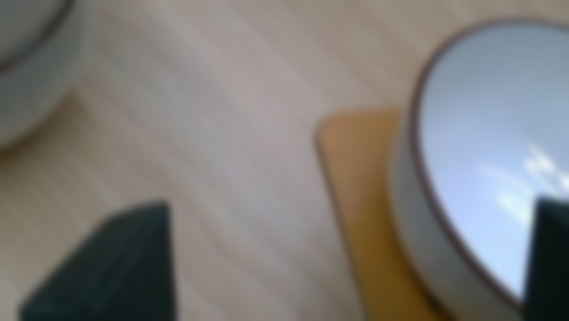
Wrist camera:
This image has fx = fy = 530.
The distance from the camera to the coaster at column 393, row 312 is 0.191 m.
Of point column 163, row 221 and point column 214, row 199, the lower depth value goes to point column 163, row 221.
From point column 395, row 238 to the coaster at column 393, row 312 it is 0.030 m.
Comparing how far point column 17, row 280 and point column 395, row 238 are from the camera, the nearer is point column 17, row 280.
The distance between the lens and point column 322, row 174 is 0.220 m.
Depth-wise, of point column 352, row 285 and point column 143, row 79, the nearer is point column 352, row 285.
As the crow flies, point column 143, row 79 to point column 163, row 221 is 0.151 m.
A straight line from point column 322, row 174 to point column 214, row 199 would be 0.046 m long.
